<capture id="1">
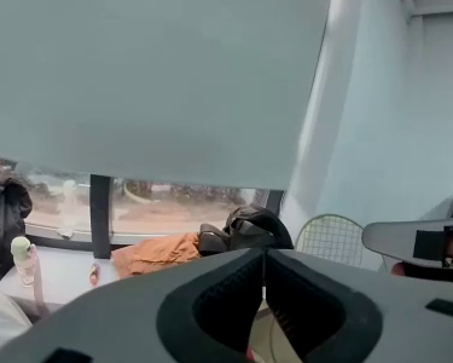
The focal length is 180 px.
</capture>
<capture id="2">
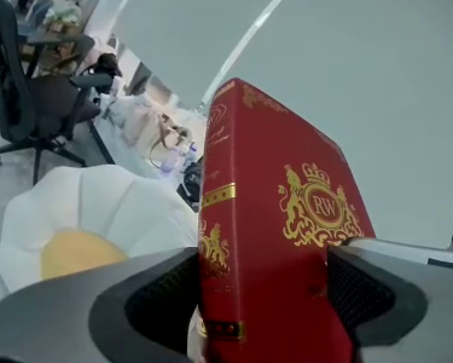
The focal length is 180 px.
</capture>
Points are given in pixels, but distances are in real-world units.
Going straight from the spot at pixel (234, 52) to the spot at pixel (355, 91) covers 68.5 centimeters.
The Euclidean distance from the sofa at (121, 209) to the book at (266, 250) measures 90.6 centimeters.
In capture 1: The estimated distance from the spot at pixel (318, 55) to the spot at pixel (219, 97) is 65.6 centimeters.
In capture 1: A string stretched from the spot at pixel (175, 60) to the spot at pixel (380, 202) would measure 134.4 centimeters.
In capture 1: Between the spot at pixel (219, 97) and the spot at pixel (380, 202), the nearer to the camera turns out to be the spot at pixel (219, 97).
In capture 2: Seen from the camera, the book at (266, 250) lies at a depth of 9.9 centimeters.
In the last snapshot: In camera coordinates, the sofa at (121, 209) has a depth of 83.6 centimeters.
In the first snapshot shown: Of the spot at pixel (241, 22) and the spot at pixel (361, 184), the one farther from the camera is the spot at pixel (361, 184).
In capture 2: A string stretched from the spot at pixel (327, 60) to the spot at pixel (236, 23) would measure 58.2 centimeters.
